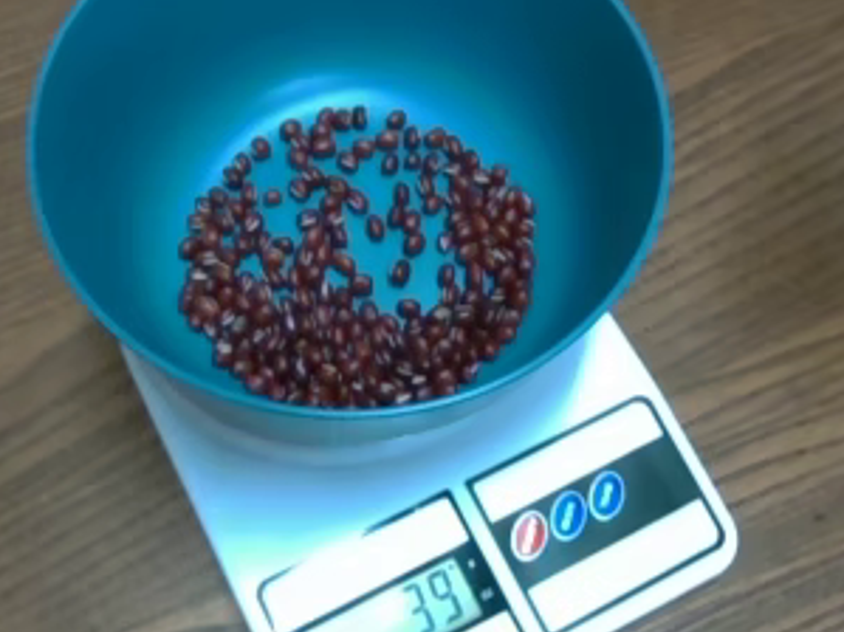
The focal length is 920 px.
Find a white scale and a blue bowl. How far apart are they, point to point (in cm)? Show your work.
White scale: pixel (438, 554), depth ≈ 28.7 cm
Blue bowl: pixel (224, 38), depth ≈ 29.0 cm
Offset in the image plane ≈ 17.7 cm
Depth offset = 29.0 − 28.7 = 0.3 cm
Distance = √(offset in the image plane² + depth offset²) = √(17.7² + 0.3²) = 17.7 cm
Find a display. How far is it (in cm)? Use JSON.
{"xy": [424, 608], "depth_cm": 28.3}
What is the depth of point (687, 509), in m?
0.30
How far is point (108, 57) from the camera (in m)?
0.26
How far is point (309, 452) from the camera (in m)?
0.28
